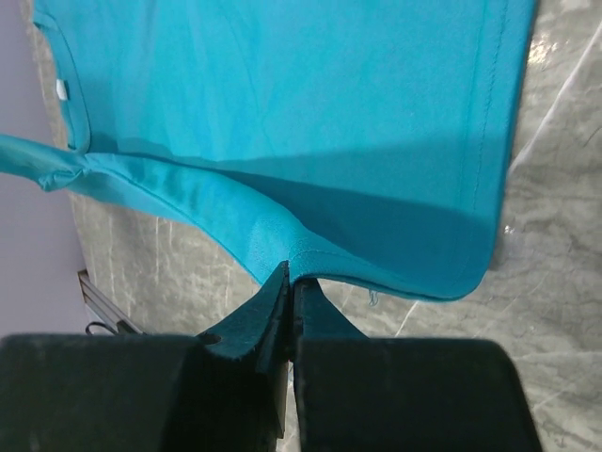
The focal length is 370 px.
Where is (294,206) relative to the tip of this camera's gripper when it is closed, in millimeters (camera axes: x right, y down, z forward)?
(-4, -31, 108)

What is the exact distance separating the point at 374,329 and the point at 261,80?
17.9 cm

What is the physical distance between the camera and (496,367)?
0.106ft

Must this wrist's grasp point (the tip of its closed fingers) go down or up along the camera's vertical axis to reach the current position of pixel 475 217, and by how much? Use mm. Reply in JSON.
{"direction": "up", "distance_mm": 22}

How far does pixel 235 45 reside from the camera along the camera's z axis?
25.1 centimetres

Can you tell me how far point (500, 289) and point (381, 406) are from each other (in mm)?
172

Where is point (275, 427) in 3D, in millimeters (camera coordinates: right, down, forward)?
(-7, 42, 75)

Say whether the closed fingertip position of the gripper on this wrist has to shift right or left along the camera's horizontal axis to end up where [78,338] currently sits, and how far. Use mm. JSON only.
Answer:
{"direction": "left", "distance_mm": 16}

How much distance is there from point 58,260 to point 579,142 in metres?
0.821

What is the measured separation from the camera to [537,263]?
6.44 inches

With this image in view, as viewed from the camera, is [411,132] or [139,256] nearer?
[411,132]

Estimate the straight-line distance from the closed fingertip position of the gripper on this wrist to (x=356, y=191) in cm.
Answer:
8.6

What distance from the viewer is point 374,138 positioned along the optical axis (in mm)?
200

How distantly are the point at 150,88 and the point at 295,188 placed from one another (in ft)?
0.651

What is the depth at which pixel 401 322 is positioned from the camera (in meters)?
0.225

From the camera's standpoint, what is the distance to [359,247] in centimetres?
22.8

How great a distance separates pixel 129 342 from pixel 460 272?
18.0 cm

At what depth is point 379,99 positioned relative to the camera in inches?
7.56

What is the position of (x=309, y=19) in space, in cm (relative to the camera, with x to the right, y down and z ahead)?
(0.1, -11.5, 20.6)

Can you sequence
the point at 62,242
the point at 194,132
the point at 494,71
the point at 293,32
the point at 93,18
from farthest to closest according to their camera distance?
the point at 62,242
the point at 93,18
the point at 194,132
the point at 293,32
the point at 494,71

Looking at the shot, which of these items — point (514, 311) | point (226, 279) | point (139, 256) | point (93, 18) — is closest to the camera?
point (514, 311)

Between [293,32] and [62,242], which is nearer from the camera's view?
[293,32]

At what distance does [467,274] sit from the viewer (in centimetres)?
18.5

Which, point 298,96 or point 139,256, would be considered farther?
point 139,256

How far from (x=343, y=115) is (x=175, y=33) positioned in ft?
0.583

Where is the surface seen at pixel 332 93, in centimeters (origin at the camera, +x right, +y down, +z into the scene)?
(1.4, -7.4, 21.0)

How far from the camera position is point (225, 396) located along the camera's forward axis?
46 millimetres
